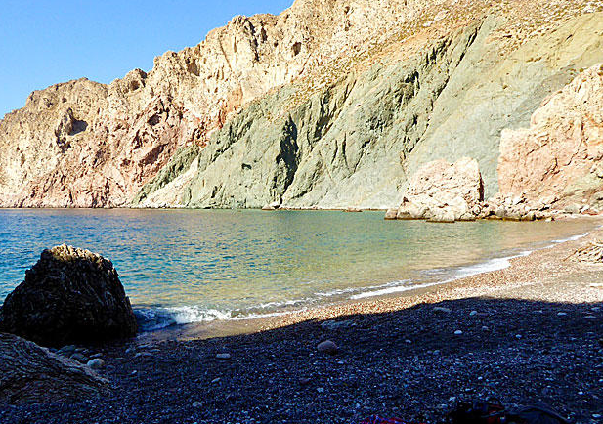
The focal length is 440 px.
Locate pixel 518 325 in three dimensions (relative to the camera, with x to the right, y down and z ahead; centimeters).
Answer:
(435, 231, 923)

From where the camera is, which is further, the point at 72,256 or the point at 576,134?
the point at 576,134

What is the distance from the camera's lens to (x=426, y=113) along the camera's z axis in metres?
81.7

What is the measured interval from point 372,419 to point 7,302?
9.77 metres

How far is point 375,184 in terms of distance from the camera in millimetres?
80269

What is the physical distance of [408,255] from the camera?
79.0ft

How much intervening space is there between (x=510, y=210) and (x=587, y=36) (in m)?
29.9

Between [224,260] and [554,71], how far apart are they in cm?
5918

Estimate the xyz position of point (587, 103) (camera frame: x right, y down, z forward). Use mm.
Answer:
(32283, -12333, 53085)

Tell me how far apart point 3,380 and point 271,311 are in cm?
794

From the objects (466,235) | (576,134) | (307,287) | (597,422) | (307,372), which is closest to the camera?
(597,422)

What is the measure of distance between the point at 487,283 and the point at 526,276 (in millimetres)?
1863

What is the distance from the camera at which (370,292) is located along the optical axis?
50.3 feet

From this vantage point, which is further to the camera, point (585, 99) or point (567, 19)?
point (567, 19)

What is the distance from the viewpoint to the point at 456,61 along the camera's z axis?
81.1 meters

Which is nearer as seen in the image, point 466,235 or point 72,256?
point 72,256

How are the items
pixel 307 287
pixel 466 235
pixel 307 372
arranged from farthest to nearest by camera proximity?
pixel 466 235 > pixel 307 287 > pixel 307 372

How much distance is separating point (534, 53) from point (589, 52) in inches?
311

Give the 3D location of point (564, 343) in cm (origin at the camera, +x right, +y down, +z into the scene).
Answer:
(438, 222, 774)

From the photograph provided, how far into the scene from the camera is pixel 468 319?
9904 mm

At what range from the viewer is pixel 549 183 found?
5381 centimetres

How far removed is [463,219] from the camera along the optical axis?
5246cm

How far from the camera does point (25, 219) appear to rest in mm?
73883
